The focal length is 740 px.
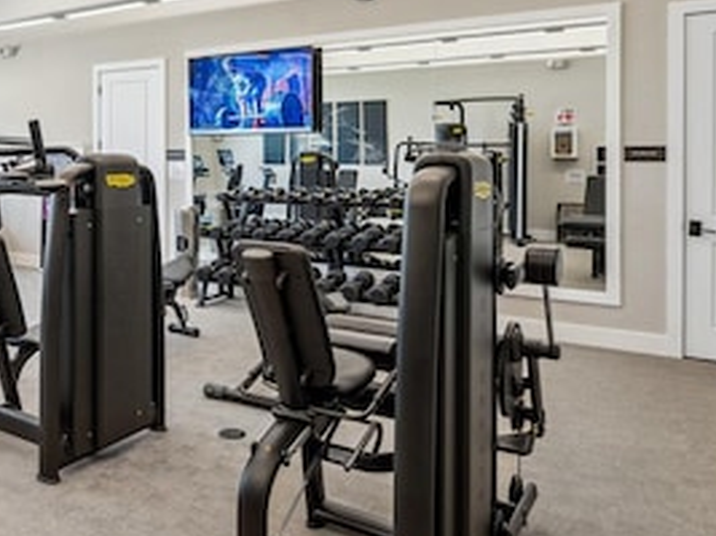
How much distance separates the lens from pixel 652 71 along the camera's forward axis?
5.89 m

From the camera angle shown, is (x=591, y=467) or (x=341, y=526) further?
(x=591, y=467)

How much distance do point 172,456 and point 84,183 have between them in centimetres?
138

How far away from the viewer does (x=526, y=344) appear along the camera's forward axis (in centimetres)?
304

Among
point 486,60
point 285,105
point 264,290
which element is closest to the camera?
point 264,290

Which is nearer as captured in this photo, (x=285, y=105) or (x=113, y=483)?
(x=113, y=483)

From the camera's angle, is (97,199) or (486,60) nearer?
(97,199)

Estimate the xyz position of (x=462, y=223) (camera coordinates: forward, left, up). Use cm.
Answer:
(248, -30, 15)

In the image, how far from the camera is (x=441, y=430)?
2.45m

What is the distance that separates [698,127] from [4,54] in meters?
7.66

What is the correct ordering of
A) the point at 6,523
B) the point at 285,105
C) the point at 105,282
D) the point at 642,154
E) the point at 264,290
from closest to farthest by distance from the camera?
the point at 264,290, the point at 6,523, the point at 105,282, the point at 642,154, the point at 285,105

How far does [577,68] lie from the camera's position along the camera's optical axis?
30.3 ft

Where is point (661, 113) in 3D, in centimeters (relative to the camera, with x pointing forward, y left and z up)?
(592, -208, 116)

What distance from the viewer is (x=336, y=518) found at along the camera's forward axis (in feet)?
10.0

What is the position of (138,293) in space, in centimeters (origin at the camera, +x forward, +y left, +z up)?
(353, 108, -13)

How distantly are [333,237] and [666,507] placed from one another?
3574 mm

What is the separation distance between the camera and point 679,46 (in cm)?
577

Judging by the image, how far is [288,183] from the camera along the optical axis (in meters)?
8.02

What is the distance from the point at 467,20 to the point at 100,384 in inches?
173

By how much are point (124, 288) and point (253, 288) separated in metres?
1.32

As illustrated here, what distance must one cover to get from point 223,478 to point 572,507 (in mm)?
1433

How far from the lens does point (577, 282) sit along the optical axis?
24.9 feet

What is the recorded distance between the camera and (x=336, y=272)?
6.49 meters
